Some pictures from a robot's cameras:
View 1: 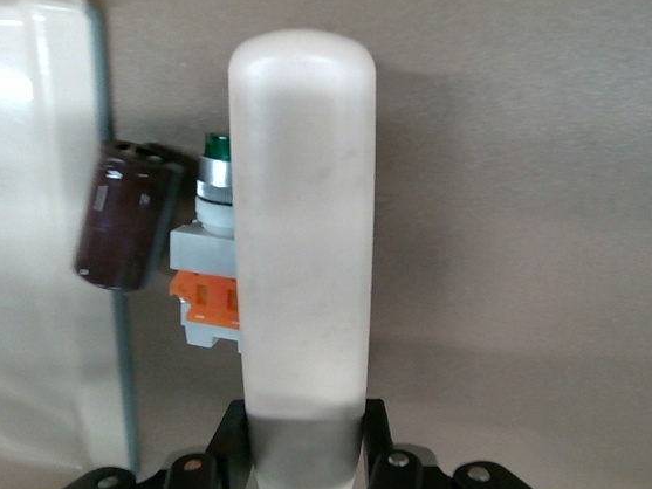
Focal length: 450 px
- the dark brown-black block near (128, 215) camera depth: 15.6 centimeters.
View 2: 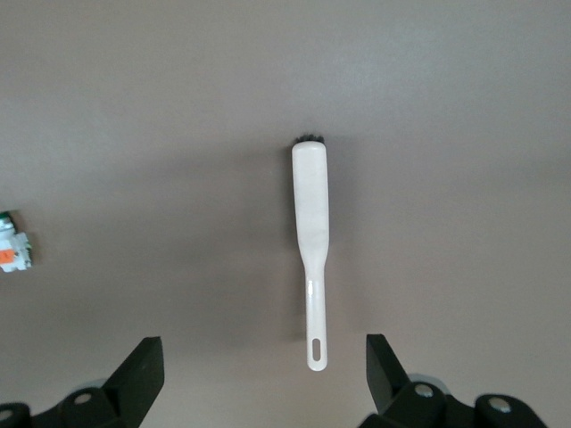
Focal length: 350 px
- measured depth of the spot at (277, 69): 40.5 centimeters.
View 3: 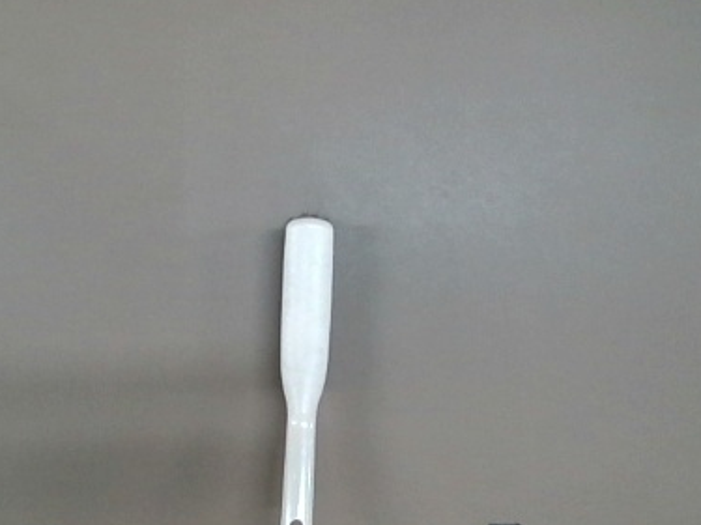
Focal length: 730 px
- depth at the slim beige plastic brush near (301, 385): 57.5 centimeters.
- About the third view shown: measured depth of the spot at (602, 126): 63.1 centimeters.
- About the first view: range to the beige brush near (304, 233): 12.0 centimeters.
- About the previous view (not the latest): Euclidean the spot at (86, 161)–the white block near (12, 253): 16.9 centimeters.
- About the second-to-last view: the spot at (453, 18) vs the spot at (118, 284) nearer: The spot at (453, 18).
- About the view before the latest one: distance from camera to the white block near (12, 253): 47.1 centimeters.
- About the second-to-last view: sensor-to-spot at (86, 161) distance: 45.1 centimeters.
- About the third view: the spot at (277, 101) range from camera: 61.7 centimeters.
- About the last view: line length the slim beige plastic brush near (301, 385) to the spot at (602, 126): 33.9 centimeters.
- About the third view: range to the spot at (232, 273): 61.8 centimeters.
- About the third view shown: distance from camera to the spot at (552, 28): 62.7 centimeters.
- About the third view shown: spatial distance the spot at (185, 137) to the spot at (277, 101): 8.4 centimeters.
